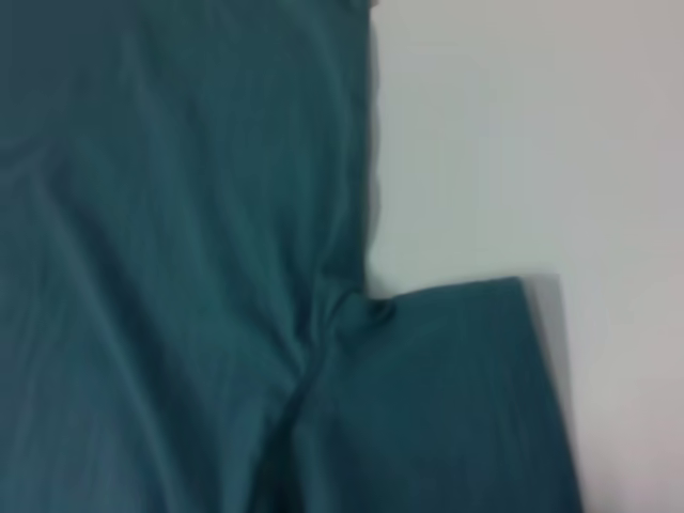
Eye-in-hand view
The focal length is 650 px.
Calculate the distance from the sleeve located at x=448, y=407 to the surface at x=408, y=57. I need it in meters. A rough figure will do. ~0.17 m.
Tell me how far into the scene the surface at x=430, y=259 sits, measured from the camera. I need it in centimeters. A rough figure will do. ~27 cm.
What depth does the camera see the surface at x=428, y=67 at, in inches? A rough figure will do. ~12 in.
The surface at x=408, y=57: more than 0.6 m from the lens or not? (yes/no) No.
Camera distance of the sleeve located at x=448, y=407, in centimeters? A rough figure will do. ~24 cm.
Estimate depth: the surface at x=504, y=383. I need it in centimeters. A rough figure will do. ~23 cm.
